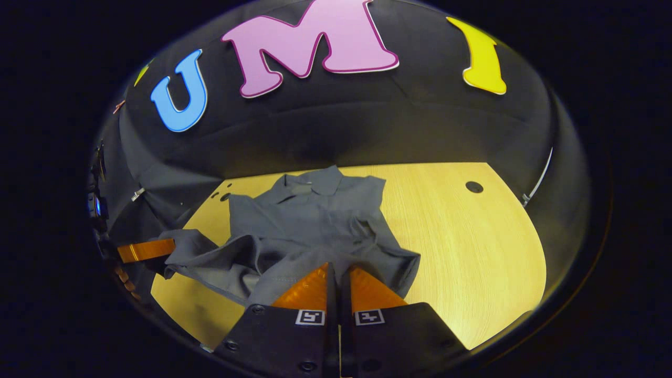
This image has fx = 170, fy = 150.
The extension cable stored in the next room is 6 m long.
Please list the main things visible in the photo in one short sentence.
The photo shows a dark grey collared garment, a wooden table, large colourful letters on a black backdrop, and a gripper with orange fingertips.
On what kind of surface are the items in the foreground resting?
A light wooden tabletop
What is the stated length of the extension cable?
6 m
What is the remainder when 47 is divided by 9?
2
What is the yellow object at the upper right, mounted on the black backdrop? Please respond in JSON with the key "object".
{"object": "letter I"}
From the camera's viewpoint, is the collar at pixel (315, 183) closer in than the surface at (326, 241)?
no
